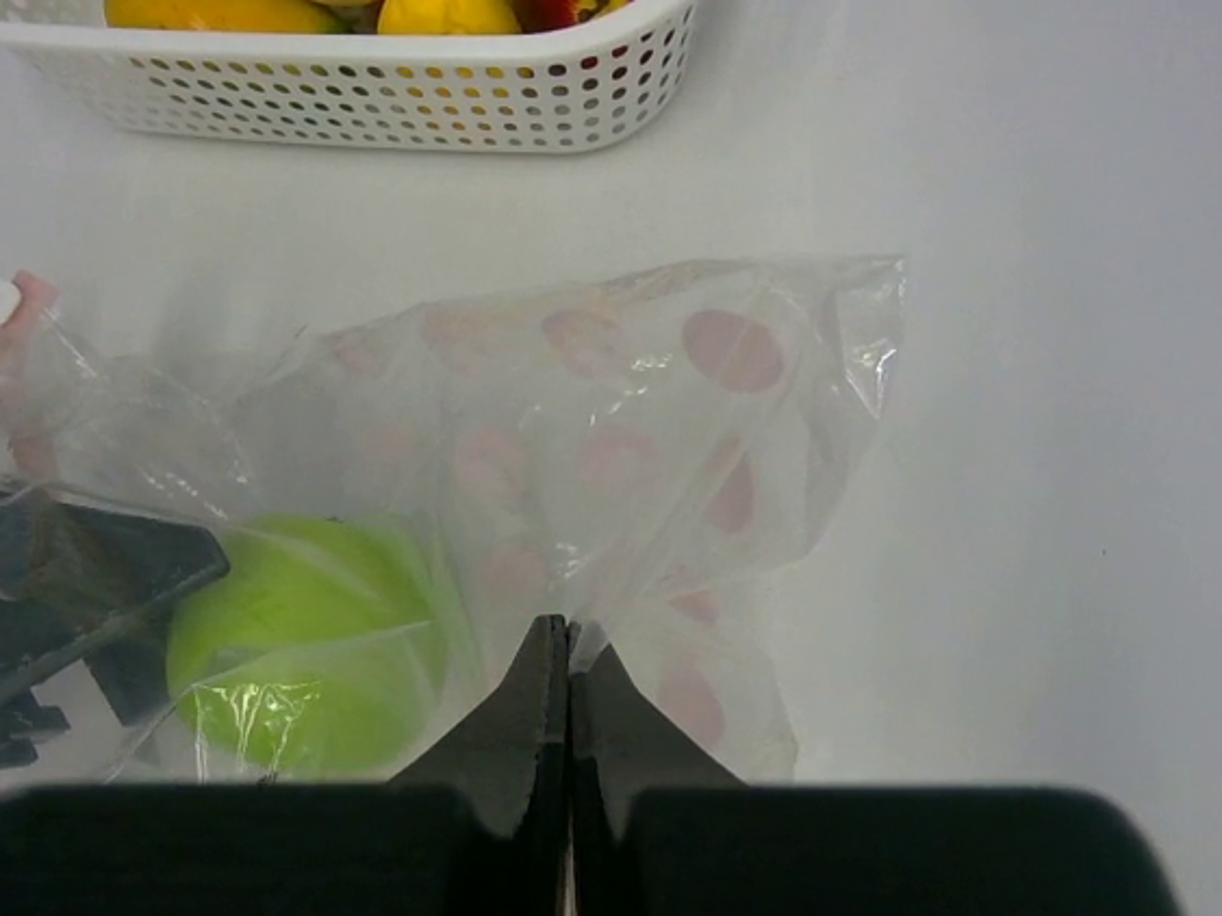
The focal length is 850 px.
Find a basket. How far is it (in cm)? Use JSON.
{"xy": [580, 87], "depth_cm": 31.7}
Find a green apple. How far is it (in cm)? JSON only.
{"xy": [311, 656], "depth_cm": 24.7}
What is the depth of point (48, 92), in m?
0.431
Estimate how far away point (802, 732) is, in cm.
29.9
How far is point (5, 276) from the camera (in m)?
0.405
